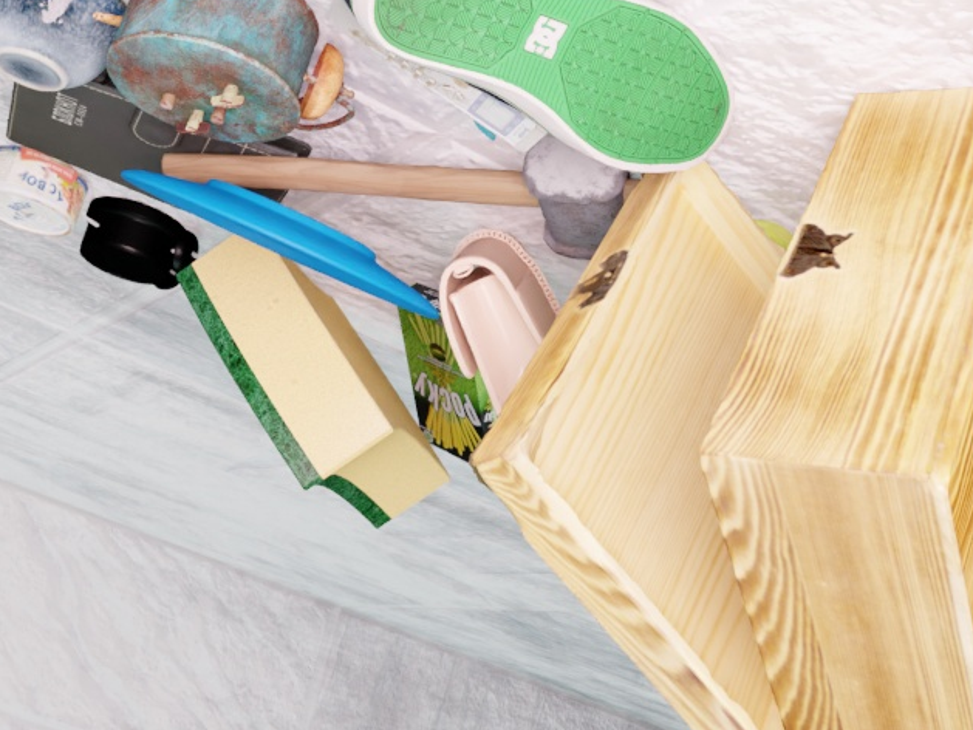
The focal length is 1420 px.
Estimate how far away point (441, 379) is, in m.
1.15
